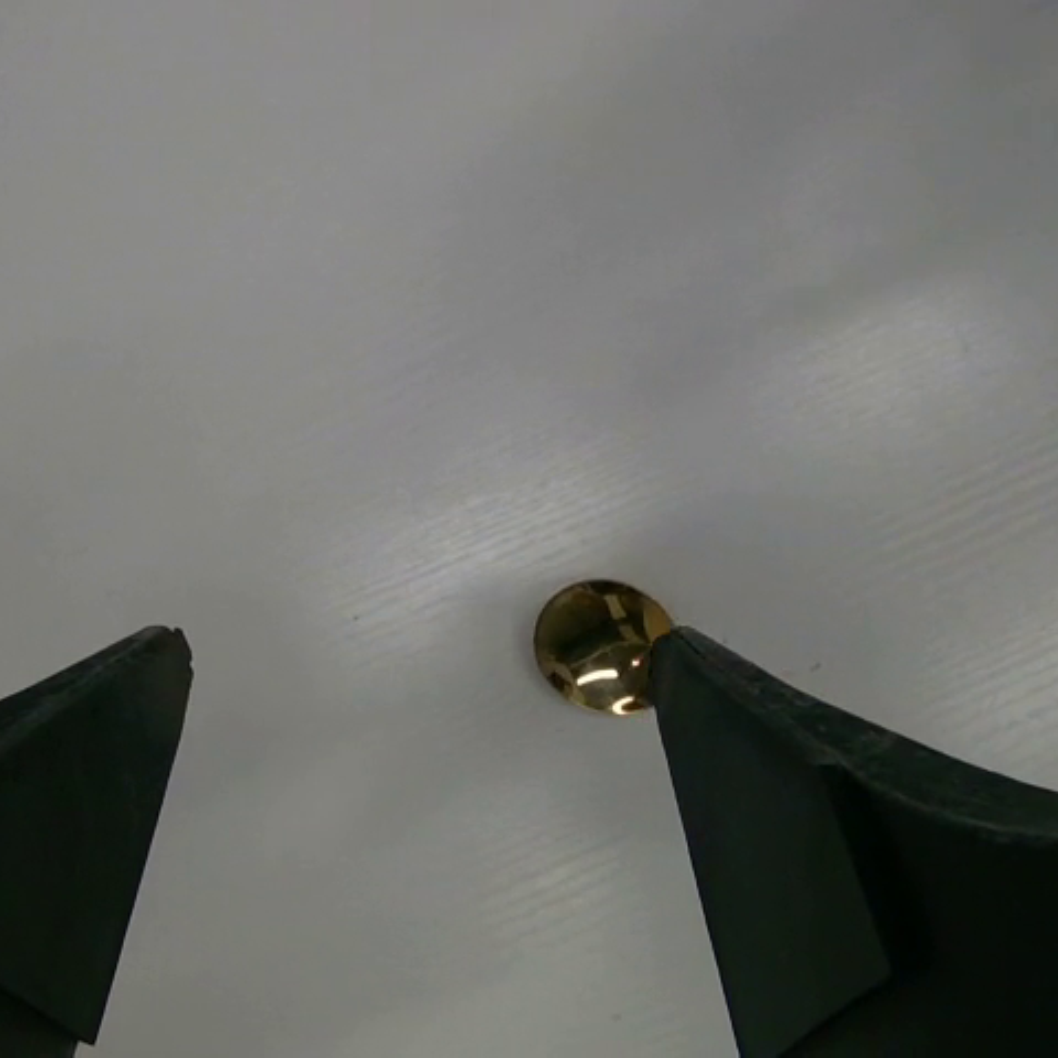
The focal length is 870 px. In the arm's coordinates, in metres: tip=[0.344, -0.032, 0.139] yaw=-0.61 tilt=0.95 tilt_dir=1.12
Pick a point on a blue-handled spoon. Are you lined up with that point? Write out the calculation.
Blue-handled spoon: pixel (600, 646)
Spot straight below the gripper: (517, 607)
Gap right in the image ≈ 0.027 m
Gap up in the image ≈ -0.011 m
Image right, in the arm's axes = (cos(yaw), sin(yaw)) = (cos(-0.61), sin(-0.61)) = (0.820, -0.573)
Image up, in the arm's axes = (-sin(yaw), cos(yaw)) = (0.573, 0.820)
Move = gap right · image right + gap up · image up = 0.027 · (0.820, -0.573) + (-0.011) · (0.573, 0.820) = (0.016, -0.024) m
Goal = tip + move = (0.344, -0.032) + (0.016, -0.024) = (0.360, -0.056) m
Distance to move = √(0.016² + (-0.024)²) = 0.029 m
Lined up (within 0.02 m)? 0.029 ≥ 0.02, so no
